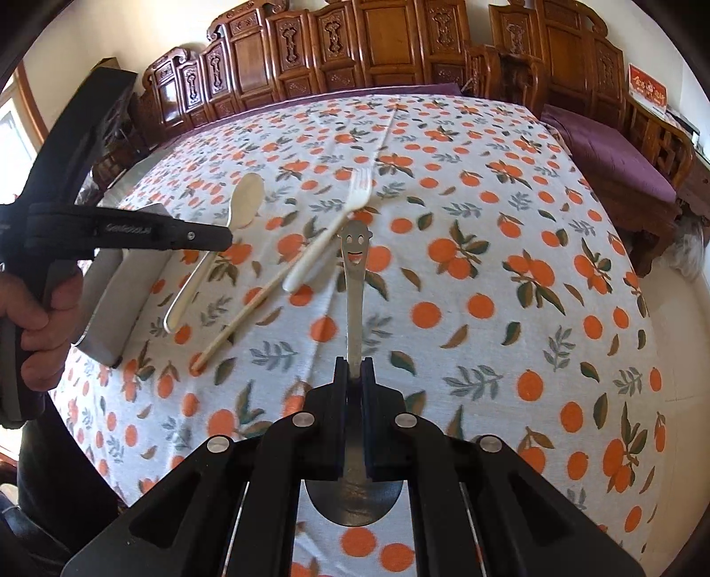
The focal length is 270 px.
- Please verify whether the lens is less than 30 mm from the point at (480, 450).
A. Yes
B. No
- B.
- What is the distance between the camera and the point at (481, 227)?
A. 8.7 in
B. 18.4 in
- A.
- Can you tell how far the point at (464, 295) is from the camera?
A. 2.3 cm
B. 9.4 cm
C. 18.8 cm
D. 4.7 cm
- C.
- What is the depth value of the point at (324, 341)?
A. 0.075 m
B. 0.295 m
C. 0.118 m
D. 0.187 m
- D.
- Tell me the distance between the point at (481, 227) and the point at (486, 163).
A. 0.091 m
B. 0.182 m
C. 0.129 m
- C.
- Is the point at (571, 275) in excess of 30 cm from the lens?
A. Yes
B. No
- B.
